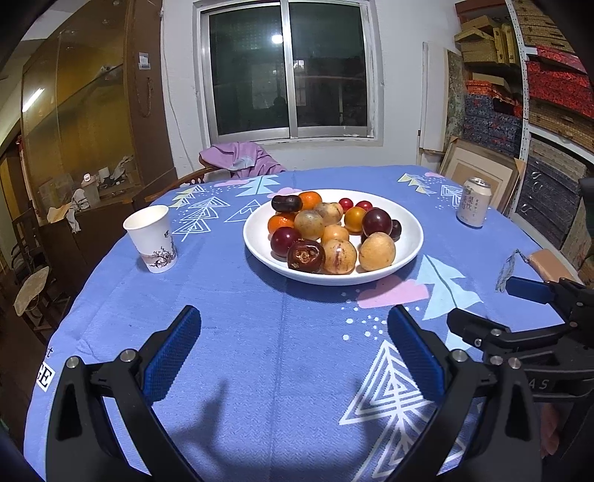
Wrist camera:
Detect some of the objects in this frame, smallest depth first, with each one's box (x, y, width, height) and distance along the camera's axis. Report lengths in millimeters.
1. yellow round fruit: [359, 232, 37, 39]; 240 mm
2. dark brown fruit: [287, 240, 38, 33]; 243 mm
3. white paper cup: [123, 205, 54, 68]; 258 mm
4. dark brown fruit: [362, 208, 30, 29]; 265 mm
5. dark brown fruit: [271, 195, 32, 18]; 302 mm
6. dark brown fruit: [390, 219, 12, 22]; 306 mm
7. orange fruit: [267, 214, 27, 20]; 314 mm
8. beverage can: [457, 177, 35, 51]; 321 mm
9. orange fruit: [344, 207, 22, 27]; 322 mm
10. white plate: [243, 189, 181, 97]; 330 mm
11. orange fruit: [298, 191, 24, 19]; 379 mm
12. small red fruit: [339, 198, 15, 15]; 392 mm
13. purple jacket: [200, 142, 86, 37]; 1077 mm

